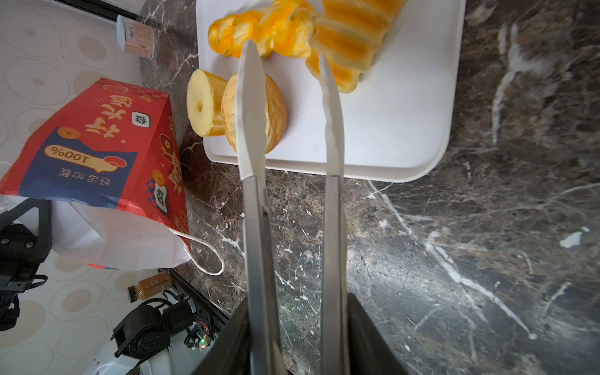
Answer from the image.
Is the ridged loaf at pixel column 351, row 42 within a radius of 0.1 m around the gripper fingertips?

No

